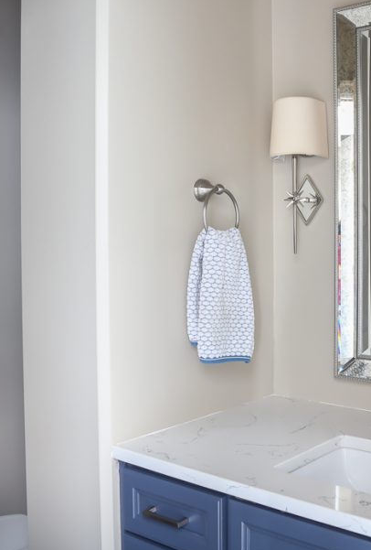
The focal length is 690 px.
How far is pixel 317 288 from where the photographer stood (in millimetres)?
2027

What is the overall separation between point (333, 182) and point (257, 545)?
1.04 meters

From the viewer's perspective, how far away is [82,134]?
168 cm

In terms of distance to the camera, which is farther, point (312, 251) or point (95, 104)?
point (312, 251)

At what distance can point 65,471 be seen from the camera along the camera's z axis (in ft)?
5.90

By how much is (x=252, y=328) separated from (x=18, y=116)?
1.41 m

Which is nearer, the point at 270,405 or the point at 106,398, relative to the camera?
the point at 106,398

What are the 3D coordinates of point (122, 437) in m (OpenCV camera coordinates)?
(-0.15, 0.40, 1.70)

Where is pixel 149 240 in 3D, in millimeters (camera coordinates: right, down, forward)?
(-89, -87, 1742)

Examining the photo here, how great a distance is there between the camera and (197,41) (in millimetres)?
1852

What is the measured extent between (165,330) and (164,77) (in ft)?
2.12

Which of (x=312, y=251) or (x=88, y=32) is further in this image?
(x=312, y=251)

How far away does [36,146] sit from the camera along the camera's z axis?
1823 mm

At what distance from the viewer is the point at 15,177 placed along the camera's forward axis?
276cm

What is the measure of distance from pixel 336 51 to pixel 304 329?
2.66ft

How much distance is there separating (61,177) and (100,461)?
27.7 inches

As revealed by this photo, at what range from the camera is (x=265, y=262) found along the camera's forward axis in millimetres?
2105

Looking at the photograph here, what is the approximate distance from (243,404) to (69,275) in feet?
2.20

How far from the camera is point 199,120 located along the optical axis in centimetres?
186

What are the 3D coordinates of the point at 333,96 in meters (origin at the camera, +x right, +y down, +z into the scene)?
(0.42, -0.51, 1.96)

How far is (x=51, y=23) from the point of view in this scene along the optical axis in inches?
69.5
